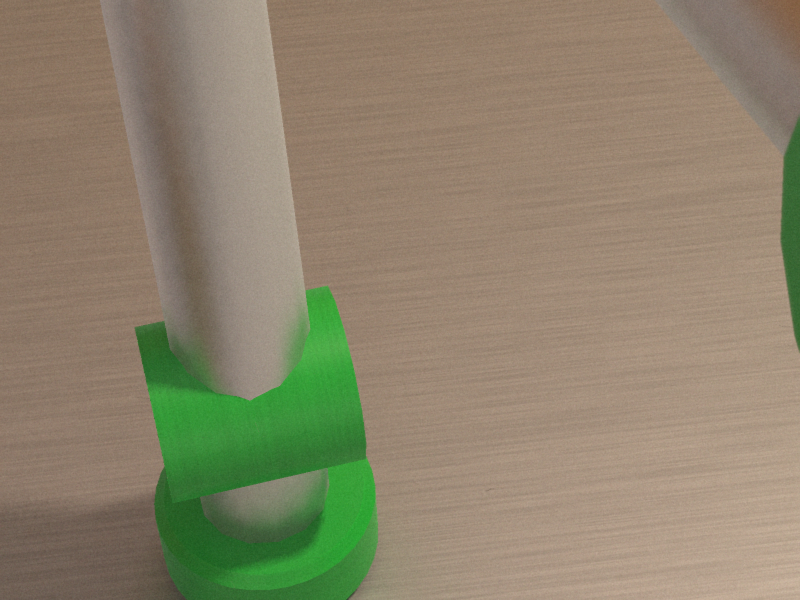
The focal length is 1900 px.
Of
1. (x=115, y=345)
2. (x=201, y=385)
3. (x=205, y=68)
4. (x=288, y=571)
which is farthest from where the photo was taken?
(x=115, y=345)

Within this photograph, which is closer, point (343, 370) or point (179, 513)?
point (343, 370)

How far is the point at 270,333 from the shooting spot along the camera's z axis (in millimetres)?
604

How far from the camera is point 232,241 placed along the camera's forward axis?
22.65 inches

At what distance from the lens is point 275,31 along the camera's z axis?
90.5 centimetres

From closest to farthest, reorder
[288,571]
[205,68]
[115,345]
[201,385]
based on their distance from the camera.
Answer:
[205,68]
[201,385]
[288,571]
[115,345]

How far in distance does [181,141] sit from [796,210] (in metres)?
0.32

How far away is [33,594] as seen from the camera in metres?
0.71

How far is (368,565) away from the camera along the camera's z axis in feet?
2.30

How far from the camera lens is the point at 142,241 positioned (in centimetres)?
82.0

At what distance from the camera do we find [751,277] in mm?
797

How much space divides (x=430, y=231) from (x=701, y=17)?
0.56 m

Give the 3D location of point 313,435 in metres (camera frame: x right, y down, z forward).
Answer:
(-0.029, 0.045, 0.626)

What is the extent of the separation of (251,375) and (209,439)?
0.086ft

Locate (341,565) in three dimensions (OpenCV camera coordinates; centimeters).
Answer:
(-2.1, 9.5, 67.8)

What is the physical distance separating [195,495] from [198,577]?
2.04 inches

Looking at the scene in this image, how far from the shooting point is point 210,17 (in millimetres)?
525

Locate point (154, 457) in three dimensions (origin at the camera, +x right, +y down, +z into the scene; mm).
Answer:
(-97, 62, 746)

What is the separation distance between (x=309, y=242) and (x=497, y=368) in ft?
0.35

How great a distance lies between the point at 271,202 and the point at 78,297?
0.25 metres

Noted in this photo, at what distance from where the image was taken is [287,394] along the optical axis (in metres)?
0.62

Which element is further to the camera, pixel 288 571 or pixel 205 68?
pixel 288 571

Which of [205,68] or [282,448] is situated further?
[282,448]
